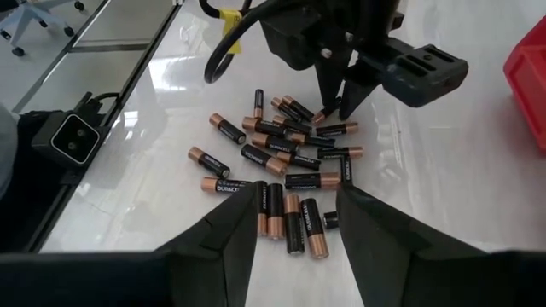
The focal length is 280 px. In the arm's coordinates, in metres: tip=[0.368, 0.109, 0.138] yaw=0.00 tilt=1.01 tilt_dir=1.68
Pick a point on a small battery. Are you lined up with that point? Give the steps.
Small battery: pixel (275, 205)
Spot straight below the gripper: (314, 277)
Error right in the picture: about -0.027 m
Error up in the picture: about 0.055 m
Picture right, in the arm's axes = (cos(yaw), sin(yaw)) = (cos(0.00), sin(0.00)) = (1.000, 0.000)
Picture up, in the arm's axes = (-sin(yaw), cos(yaw)) = (0.000, 1.000)
Move = error right * picture right + error up * picture up = -0.027 * (1.000, 0.000) + 0.055 * (0.000, 1.000) = (-0.027, 0.055) m
New position = tip + move = (0.368, 0.109) + (-0.027, 0.055) = (0.341, 0.164) m
Distance to move = sqrt((-0.027)^2 + 0.055^2) = 0.061 m
Lined up (within 0.02 m)? 0.061 >= 0.02, so no
